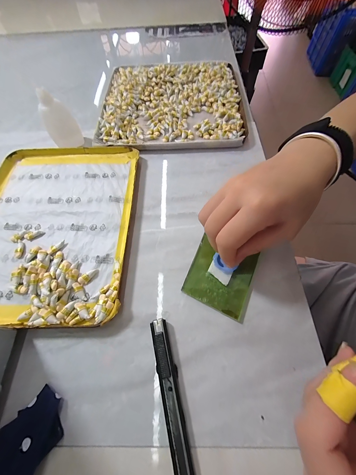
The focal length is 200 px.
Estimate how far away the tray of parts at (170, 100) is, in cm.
34.6
